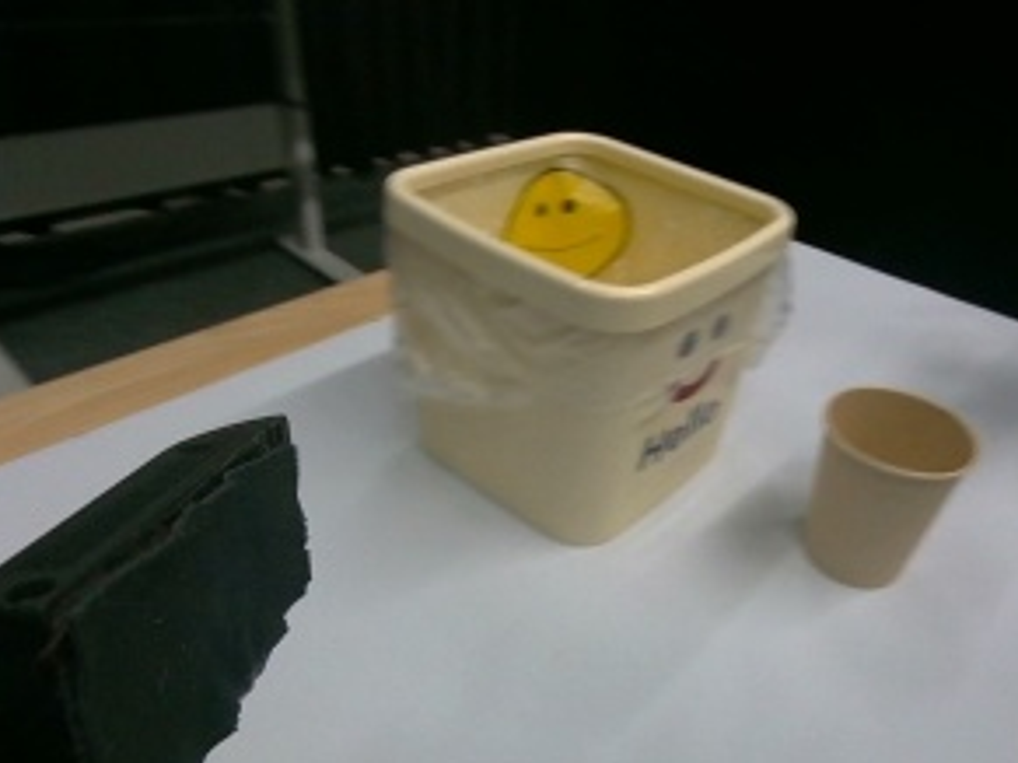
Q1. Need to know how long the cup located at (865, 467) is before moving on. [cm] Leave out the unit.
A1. 10.1

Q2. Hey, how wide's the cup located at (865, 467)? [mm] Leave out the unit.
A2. 58

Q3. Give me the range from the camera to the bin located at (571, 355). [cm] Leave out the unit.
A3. 31.8

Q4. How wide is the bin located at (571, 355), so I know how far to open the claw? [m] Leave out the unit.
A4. 0.189

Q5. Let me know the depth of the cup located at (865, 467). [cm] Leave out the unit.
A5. 33.5

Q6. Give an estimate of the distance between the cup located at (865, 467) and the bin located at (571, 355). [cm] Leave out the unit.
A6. 13.9

